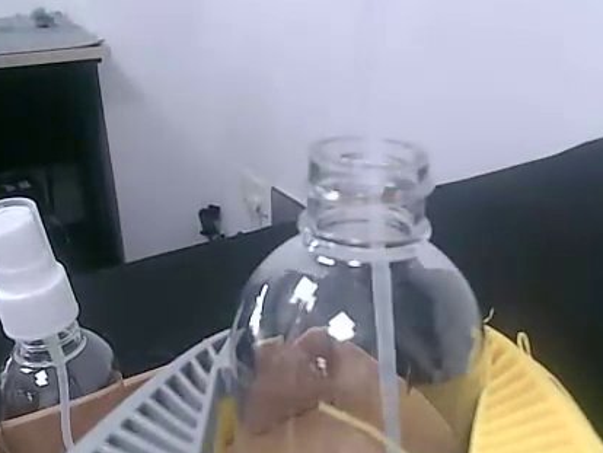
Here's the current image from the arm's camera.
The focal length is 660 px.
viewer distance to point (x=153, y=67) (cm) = 168.1
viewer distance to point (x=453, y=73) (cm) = 95.1
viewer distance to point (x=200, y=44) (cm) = 152.3
